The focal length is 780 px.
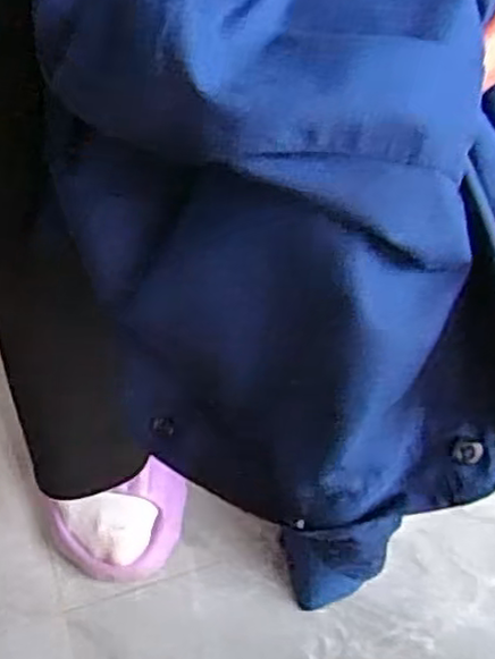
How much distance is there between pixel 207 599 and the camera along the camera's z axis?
1.919 ft

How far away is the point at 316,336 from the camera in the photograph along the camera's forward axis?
257 mm

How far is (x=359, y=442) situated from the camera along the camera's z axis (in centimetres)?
26.5

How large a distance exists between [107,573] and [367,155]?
0.455 meters

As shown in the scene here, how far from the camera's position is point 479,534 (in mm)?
628

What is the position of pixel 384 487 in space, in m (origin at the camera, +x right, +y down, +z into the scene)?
(0.047, 0.056, 0.280)

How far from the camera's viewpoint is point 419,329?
251 mm

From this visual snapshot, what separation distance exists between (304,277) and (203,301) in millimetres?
51

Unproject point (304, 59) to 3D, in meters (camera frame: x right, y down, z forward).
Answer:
(0.016, -0.081, 0.239)

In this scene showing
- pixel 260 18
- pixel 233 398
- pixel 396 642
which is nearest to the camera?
pixel 260 18

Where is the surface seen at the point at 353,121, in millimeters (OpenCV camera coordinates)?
(29, -59, 227)

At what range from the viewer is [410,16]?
24.3 centimetres

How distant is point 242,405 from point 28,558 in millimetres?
399

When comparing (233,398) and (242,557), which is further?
(242,557)

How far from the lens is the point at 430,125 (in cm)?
23.3

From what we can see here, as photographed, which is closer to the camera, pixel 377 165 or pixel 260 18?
pixel 377 165

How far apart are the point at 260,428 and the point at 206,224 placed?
0.077 m

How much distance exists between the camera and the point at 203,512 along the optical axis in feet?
2.047

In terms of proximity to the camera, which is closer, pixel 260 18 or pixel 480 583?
pixel 260 18

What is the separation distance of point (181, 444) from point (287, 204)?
0.127 metres

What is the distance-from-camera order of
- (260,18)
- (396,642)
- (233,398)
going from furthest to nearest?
(396,642)
(233,398)
(260,18)

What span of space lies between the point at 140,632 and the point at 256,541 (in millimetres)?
113

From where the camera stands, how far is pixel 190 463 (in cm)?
32.3
